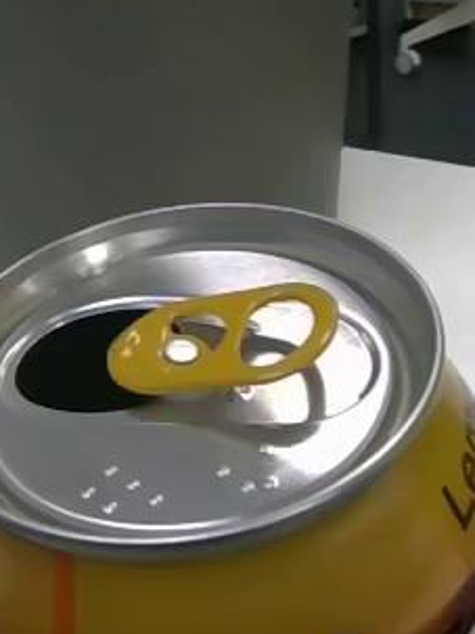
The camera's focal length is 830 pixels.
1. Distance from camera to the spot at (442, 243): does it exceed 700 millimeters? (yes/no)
no
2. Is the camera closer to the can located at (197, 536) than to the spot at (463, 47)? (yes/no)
yes
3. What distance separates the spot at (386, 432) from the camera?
around 79 millimeters
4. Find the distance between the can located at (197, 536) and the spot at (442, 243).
around 269 millimeters
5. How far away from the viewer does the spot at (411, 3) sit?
around 2263 millimeters
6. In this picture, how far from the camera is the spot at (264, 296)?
around 94 millimeters
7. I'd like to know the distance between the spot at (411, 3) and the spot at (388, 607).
around 2408 millimeters
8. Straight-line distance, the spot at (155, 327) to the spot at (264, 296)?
around 13 millimeters
